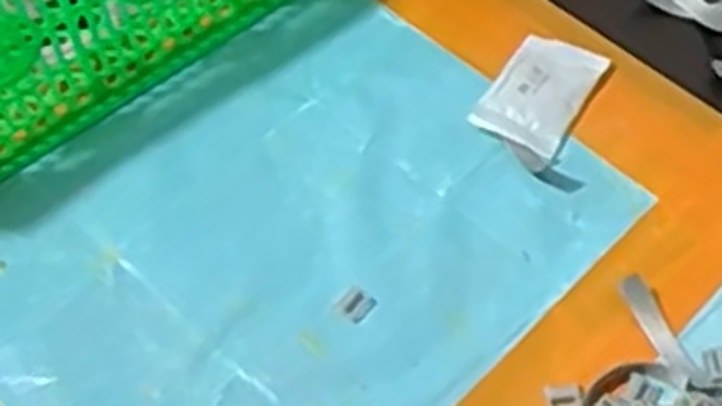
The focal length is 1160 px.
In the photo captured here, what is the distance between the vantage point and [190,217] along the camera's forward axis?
19.17 inches

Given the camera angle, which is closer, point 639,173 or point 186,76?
point 639,173

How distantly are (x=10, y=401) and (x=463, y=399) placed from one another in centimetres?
16.9

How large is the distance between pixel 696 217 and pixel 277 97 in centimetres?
18.9

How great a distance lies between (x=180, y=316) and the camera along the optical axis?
45.9cm

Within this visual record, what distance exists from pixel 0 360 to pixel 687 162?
28.9 cm

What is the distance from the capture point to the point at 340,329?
0.450 metres

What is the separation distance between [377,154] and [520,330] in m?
0.104

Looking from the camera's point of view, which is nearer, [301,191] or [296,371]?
[296,371]

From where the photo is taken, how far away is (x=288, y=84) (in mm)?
526

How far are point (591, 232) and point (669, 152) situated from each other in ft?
0.180

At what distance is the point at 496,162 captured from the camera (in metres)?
0.492

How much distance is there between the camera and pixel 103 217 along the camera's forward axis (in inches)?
19.20

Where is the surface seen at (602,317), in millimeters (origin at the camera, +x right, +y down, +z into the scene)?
(93, 44, 450)

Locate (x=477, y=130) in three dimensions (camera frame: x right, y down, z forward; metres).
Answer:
(0.050, -0.031, 0.498)

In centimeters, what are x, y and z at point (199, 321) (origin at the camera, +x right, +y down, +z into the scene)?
(-6.3, 4.6, 45.7)

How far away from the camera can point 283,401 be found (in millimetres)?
436

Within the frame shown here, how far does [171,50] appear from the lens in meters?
0.541

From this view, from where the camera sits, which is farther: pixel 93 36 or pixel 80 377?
pixel 93 36

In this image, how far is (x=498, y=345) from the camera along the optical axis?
1.446 feet

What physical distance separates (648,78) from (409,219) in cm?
13.1
